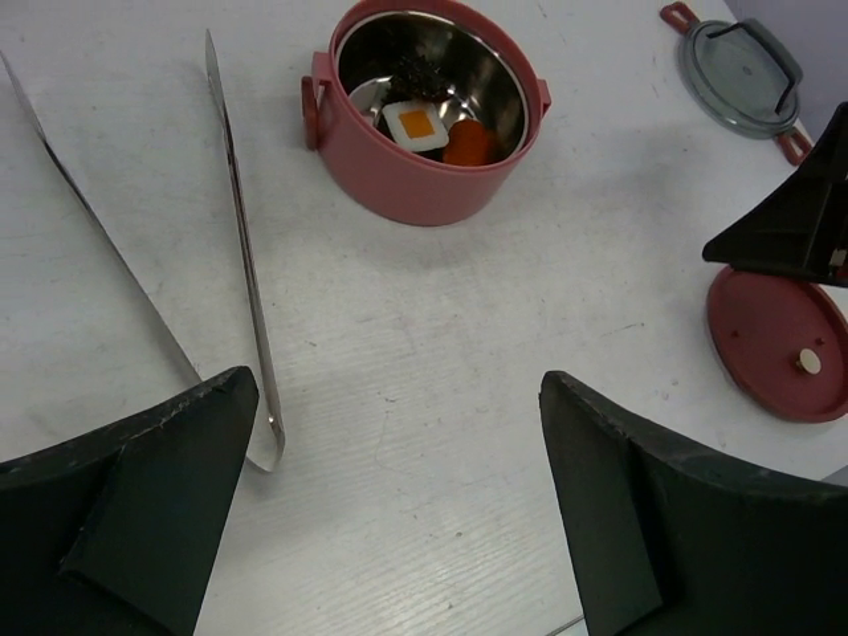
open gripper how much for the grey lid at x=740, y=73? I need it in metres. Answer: 0.099
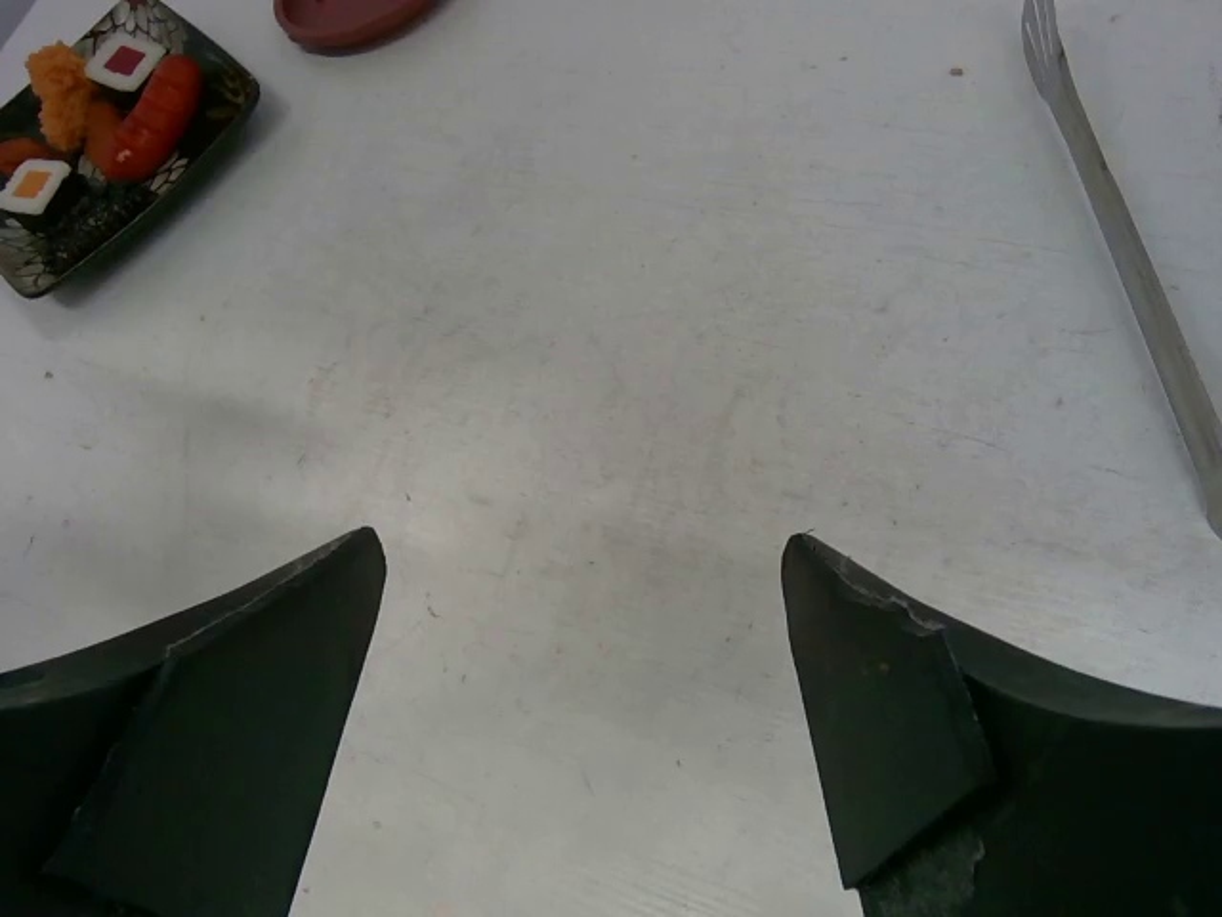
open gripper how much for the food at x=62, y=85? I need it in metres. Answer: 0.033
